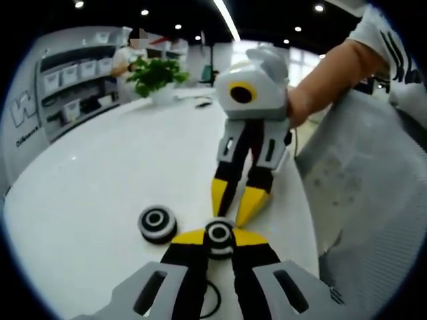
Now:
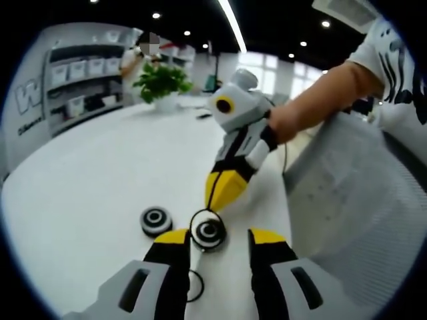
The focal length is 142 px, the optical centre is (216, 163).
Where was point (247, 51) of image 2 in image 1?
[241, 39]
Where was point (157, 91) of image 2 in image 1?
[152, 84]
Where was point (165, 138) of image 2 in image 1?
[164, 130]
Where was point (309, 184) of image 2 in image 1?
[322, 169]
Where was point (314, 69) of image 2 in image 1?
[311, 54]
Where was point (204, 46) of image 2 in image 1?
[197, 38]
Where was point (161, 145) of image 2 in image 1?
[160, 138]
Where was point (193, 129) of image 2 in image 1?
[192, 119]
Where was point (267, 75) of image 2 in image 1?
hidden
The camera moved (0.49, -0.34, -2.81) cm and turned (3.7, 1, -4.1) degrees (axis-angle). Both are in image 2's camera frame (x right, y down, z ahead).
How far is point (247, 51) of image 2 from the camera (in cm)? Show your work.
In image 1: (241, 39)
Lens distortion: too large to triangulate
Depth by eye ≈ 388.5 cm
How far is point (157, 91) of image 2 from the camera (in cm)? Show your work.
In image 1: (152, 84)
Lens distortion: too large to triangulate
Depth by eye ≈ 66.2 cm
